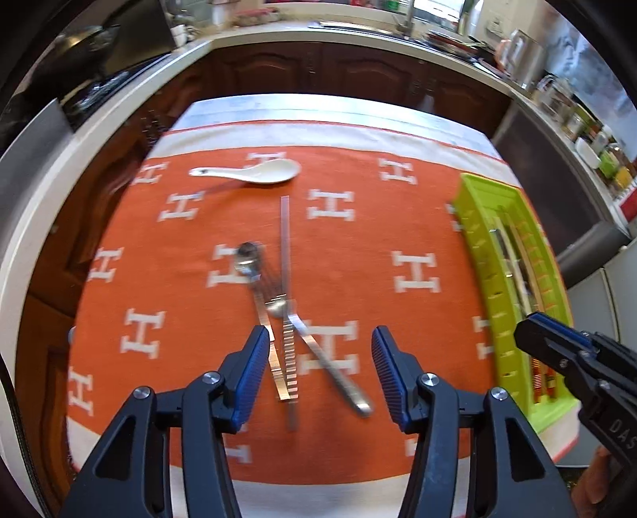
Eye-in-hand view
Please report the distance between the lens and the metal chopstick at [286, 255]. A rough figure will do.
I'd estimate 23 centimeters.

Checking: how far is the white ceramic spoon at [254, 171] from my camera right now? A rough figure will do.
Its depth is about 27 centimeters.

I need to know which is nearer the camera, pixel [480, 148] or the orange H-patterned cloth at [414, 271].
The orange H-patterned cloth at [414, 271] is nearer.

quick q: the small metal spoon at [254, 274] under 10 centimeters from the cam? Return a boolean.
False

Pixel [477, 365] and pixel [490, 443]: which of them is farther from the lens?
Looks like pixel [477, 365].

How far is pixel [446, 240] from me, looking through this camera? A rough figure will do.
25 centimeters from the camera.

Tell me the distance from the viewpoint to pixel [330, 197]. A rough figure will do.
Around 26 centimeters.

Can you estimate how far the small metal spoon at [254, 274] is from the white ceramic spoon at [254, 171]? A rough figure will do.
approx 13 centimeters

